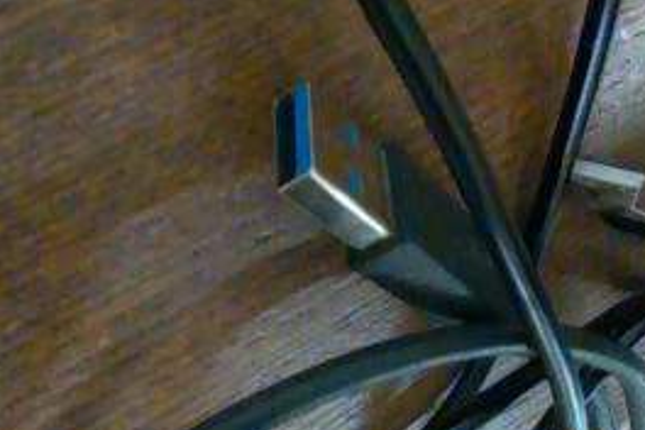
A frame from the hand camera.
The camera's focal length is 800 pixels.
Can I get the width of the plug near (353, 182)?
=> 1.2 cm
